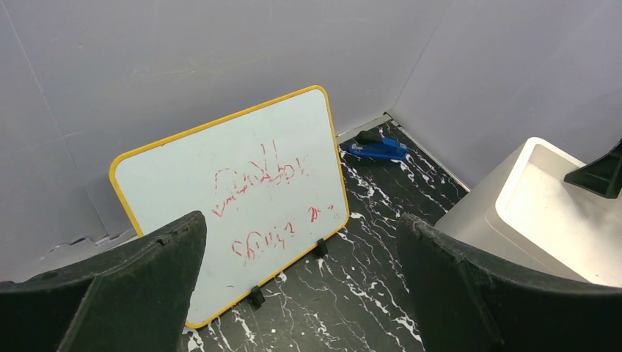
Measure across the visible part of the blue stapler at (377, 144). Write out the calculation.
Real size ≈ 14.0 cm
Edge pixels: (354, 142), (407, 148)
Size in pixels = sqrt((407 - 354)^2 + (148 - 142)^2) = 53 px
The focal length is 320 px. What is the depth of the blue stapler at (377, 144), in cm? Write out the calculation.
Distance = focal length * real size / size in pixels = 320 * 14.0 / 53 = 84.5 cm
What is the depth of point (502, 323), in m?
0.069
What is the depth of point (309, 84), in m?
0.610
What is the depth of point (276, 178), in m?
0.508
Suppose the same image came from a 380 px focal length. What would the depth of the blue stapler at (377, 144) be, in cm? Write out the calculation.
Distance = focal length * real size / size in pixels = 380 * 14.0 / 53 = 100.4 cm
